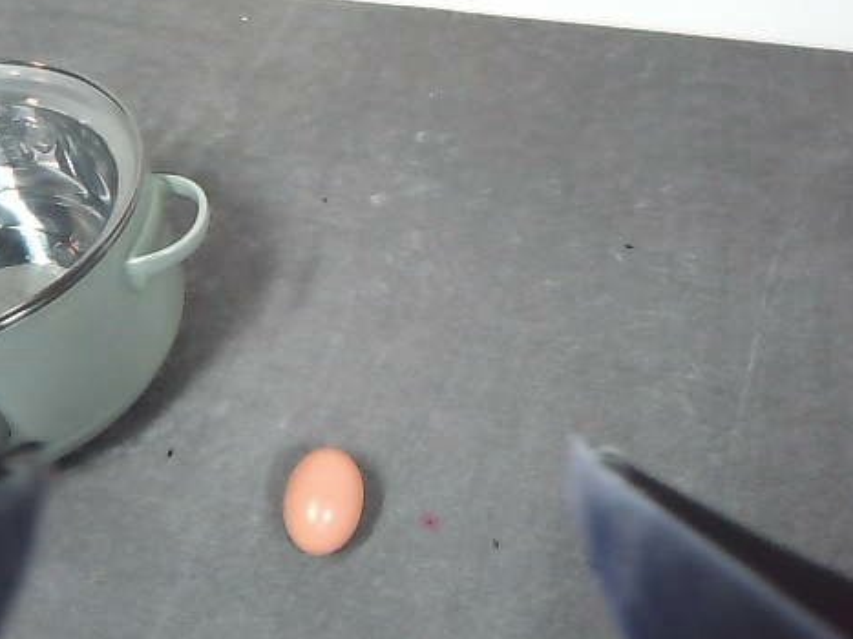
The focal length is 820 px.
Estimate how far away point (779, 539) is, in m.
0.44
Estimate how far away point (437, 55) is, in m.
0.74
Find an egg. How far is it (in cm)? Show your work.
Pixel: (326, 486)
Edge pixels: (323, 448), (323, 554)
Size in the image = 554 − 448 = 106 px
True size ≈ 5.6 cm
Depth = focal length × true size / size in the image = 820 × 5.6 / 106 = 43.3 cm
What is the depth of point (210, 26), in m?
0.79
